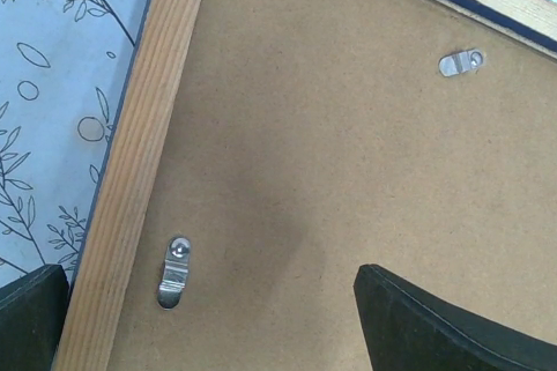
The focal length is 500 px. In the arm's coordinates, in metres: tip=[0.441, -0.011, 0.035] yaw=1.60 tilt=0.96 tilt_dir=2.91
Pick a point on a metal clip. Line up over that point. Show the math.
Metal clip: at (173, 272)
Where the gripper would land: (199, 266)
Gap right in the image: about -0.008 m
Gap up in the image: about -0.002 m
Image right, in the arm's axes = (cos(yaw), sin(yaw)) = (cos(1.60), sin(1.60)) = (-0.029, 1.000)
Image up, in the arm's axes = (-sin(yaw), cos(yaw)) = (-1.000, -0.029)
Move = gap right * image right + gap up * image up = -0.008 * (-0.029, 1.000) + (-0.002) * (-1.000, -0.029) = (0.002, -0.008) m
Target = tip + move = (0.441, -0.011) + (0.002, -0.008) = (0.443, -0.019) m
Length of the move = sqrt(0.002^2 + (-0.008)^2) = 0.008 m
Lined up before moving (within 0.02 m)? 0.008 < 0.02, so yes
